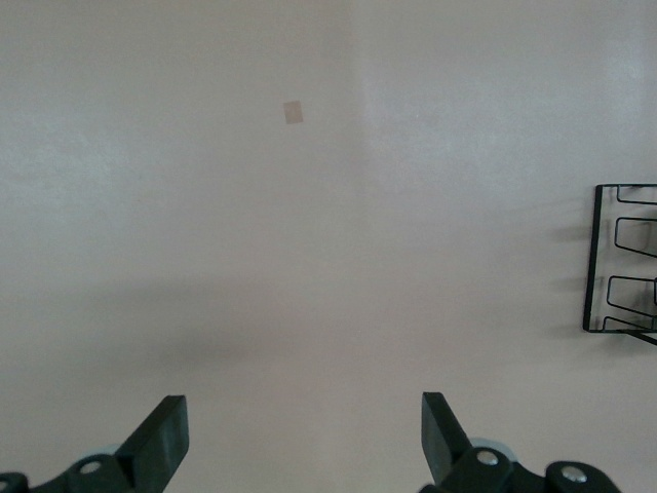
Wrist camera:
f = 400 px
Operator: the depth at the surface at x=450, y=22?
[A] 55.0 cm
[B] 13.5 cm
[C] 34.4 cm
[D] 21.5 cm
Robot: [A]
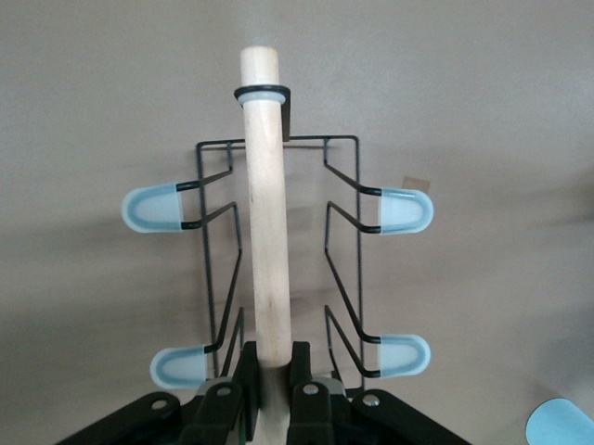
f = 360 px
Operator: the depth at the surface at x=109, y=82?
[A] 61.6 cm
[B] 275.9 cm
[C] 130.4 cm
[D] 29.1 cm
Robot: [D]
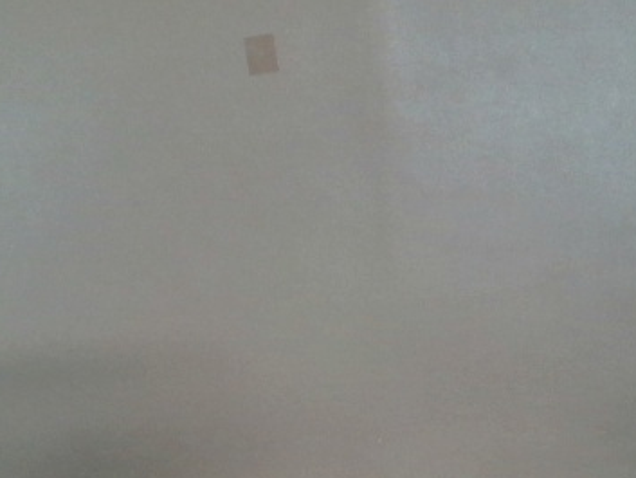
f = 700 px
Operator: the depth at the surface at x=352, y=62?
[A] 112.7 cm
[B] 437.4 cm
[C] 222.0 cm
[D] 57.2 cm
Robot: [D]
